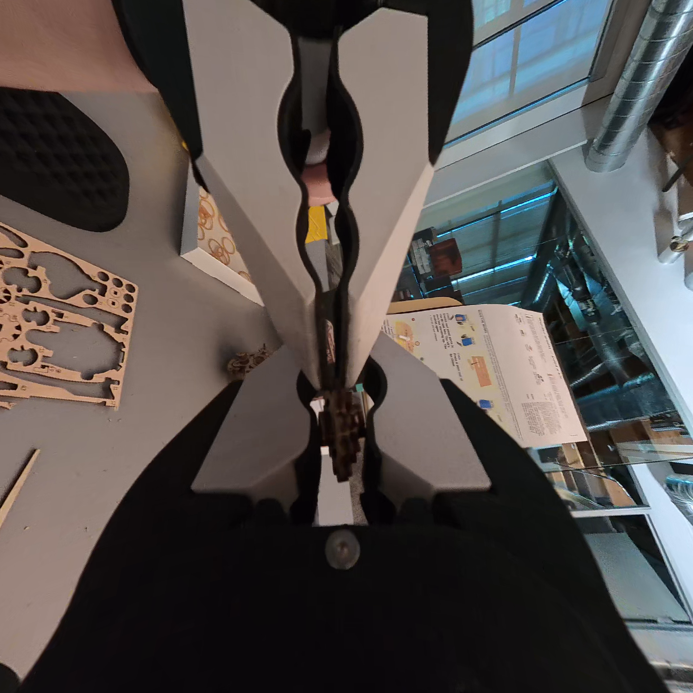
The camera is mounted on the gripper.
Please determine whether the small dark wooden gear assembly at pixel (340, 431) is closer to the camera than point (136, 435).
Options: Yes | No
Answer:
Yes
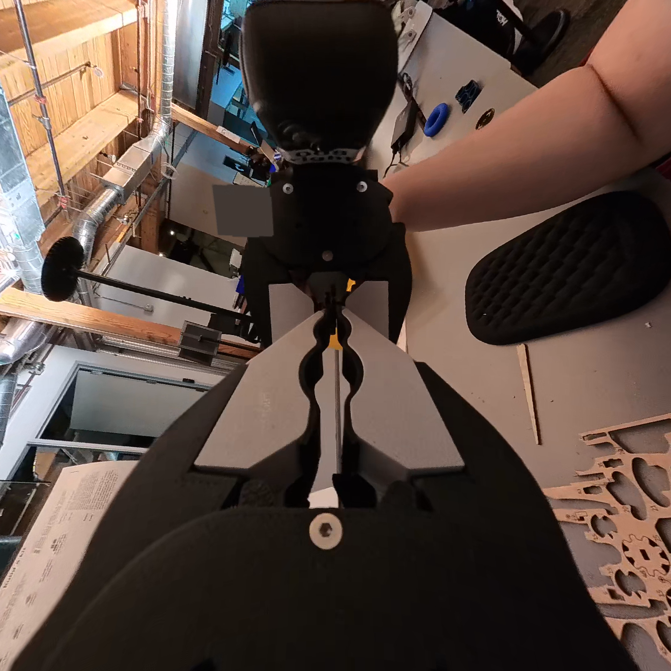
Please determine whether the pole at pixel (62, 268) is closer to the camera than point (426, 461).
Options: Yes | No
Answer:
No
